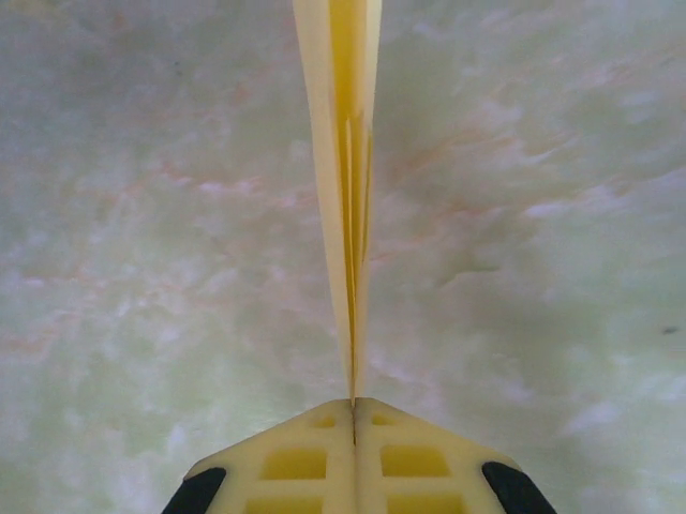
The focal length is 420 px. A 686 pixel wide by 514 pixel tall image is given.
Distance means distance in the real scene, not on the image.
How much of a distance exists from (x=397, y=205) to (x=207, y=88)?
0.142m

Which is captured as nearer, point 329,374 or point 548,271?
point 548,271

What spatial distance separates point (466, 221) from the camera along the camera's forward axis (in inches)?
7.64

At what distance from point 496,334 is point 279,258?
0.115 m

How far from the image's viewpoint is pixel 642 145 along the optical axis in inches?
6.81

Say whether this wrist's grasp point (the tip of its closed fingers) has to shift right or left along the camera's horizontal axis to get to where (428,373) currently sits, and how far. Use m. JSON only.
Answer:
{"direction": "right", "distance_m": 0.036}

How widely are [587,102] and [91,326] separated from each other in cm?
30.3

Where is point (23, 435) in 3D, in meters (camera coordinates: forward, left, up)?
(0.275, 0.215, -0.118)

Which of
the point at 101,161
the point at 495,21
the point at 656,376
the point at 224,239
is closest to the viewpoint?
the point at 656,376

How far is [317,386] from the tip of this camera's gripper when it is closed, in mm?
121

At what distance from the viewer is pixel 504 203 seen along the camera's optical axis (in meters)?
0.189

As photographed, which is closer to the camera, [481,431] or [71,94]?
[481,431]

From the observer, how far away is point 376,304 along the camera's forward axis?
0.203m

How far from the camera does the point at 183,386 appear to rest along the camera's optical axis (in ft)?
0.775

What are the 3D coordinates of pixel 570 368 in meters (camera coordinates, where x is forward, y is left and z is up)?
(0.174, -0.094, -0.047)

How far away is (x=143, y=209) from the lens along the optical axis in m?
0.260

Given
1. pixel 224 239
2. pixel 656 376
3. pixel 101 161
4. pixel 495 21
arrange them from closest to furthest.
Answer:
pixel 656 376 → pixel 495 21 → pixel 224 239 → pixel 101 161

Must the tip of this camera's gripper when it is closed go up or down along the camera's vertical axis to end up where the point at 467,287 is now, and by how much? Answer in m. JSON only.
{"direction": "up", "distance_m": 0.023}

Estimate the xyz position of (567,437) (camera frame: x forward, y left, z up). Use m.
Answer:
(0.171, -0.092, -0.075)

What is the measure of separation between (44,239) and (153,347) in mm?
123

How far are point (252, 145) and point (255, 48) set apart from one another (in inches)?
2.32

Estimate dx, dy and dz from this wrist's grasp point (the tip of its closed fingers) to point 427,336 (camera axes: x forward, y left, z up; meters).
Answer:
(0.102, -0.036, 0.000)

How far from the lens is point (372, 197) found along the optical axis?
210 mm

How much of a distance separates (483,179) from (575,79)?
58 mm

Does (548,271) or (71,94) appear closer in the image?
(548,271)

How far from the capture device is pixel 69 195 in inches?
11.15

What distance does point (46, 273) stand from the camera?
283 mm
